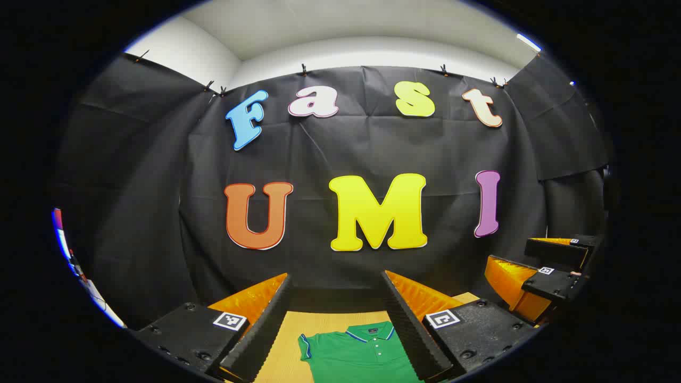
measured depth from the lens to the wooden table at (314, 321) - 42.3 cm
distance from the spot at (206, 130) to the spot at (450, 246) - 110.8 cm
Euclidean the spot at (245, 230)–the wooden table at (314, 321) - 44.1 cm
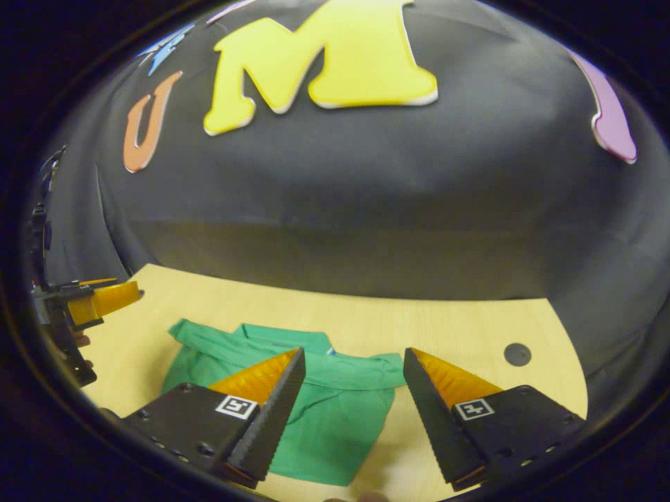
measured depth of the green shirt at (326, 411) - 18.7 cm
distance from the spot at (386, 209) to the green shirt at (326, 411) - 28.1 cm
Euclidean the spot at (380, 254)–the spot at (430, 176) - 14.1 cm
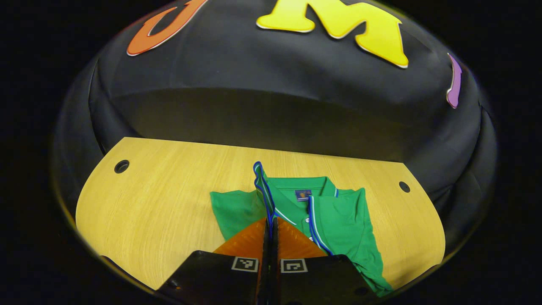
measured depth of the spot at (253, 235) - 9.4 cm
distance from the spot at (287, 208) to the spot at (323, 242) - 8.6 cm
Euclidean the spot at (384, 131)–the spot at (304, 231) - 37.0 cm
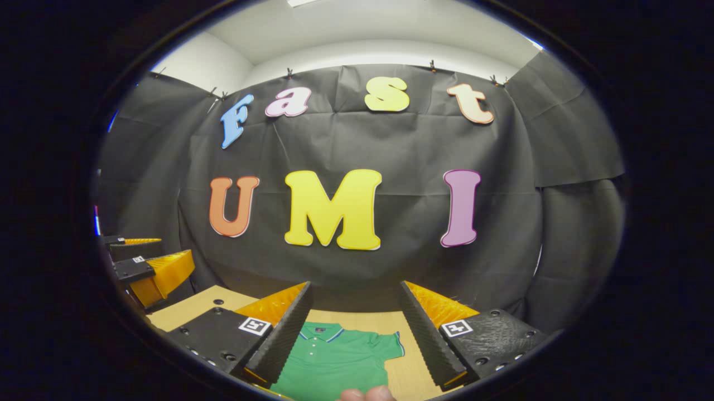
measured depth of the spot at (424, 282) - 58.2 cm
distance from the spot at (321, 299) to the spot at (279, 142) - 73.3 cm
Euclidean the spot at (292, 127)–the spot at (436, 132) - 59.7 cm
